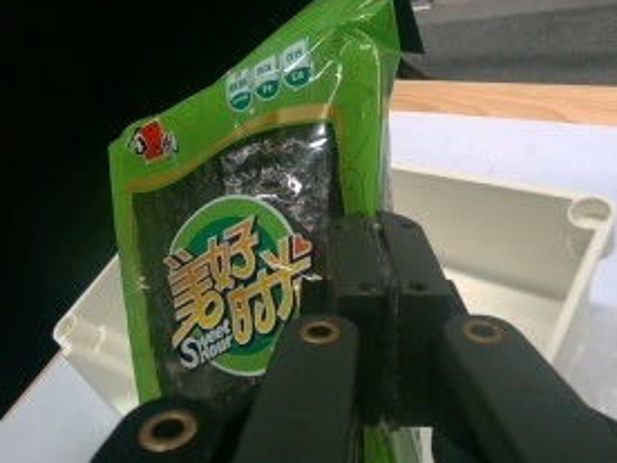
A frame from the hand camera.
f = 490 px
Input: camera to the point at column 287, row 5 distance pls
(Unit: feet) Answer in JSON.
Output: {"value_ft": 4.2}
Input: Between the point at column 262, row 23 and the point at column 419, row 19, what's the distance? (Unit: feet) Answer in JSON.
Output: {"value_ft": 2.5}
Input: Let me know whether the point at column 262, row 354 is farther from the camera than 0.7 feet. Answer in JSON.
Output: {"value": false}
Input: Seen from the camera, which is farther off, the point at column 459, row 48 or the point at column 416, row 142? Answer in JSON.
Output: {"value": "point at column 459, row 48"}
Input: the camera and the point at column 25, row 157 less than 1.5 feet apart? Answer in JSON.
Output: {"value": false}
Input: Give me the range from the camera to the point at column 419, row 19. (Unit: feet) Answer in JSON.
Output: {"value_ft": 5.8}
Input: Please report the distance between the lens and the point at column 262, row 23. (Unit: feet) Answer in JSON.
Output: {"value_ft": 4.1}
